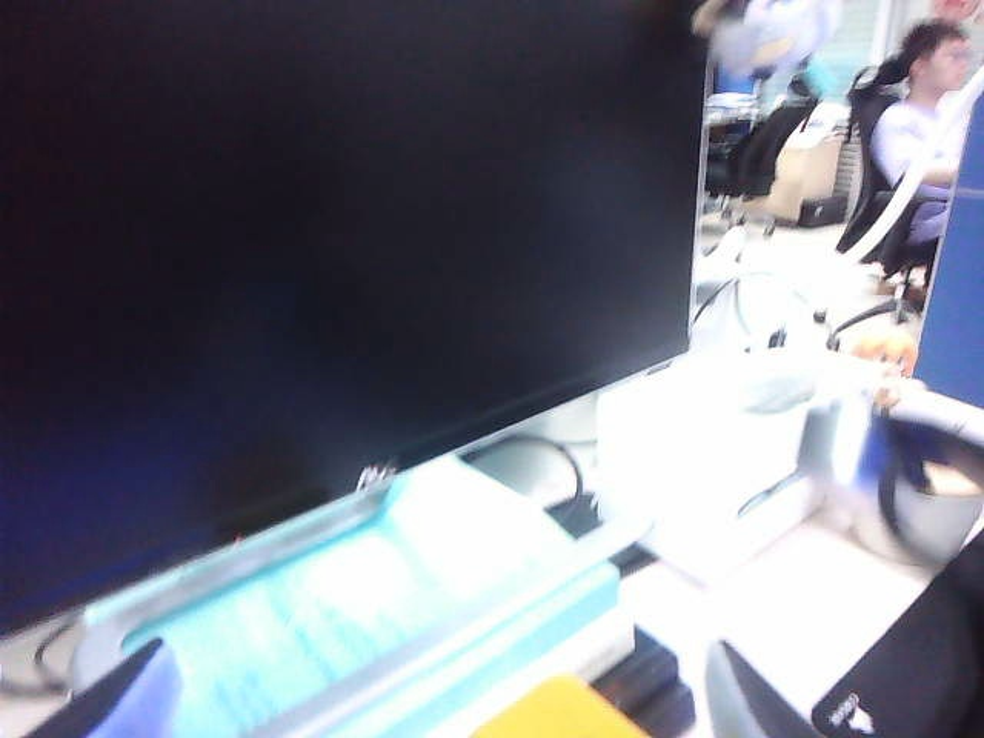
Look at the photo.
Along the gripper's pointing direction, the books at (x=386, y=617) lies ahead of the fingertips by 0.20 meters.
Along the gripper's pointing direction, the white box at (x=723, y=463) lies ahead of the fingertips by 0.33 meters.
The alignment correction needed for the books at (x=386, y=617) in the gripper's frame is 0.06 meters left and 0.22 meters down.
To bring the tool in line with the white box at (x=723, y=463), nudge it right.
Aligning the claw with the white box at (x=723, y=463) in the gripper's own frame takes 0.16 meters right and 0.22 meters down.
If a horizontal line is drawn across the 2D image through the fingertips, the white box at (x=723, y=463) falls above it.
